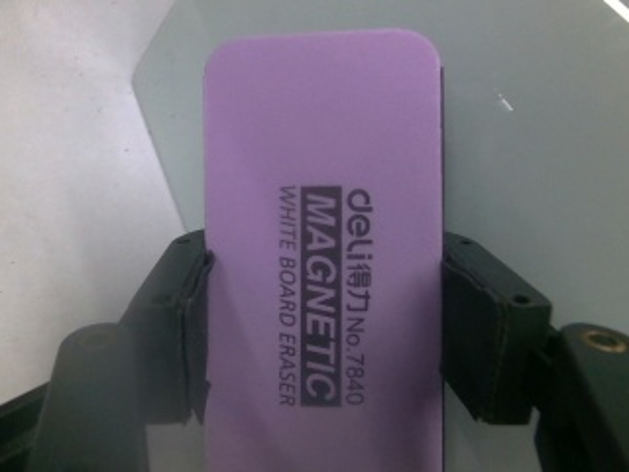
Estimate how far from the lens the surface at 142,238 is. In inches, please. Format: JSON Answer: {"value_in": 6.5}
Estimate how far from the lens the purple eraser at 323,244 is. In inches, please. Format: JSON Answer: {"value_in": 3.1}
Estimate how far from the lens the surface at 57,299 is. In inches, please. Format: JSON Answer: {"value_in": 5.6}
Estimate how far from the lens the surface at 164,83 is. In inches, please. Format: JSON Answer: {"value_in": 7.3}
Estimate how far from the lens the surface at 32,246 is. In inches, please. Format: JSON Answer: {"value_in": 5.8}
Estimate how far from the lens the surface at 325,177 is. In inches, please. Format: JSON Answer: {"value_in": 3.2}
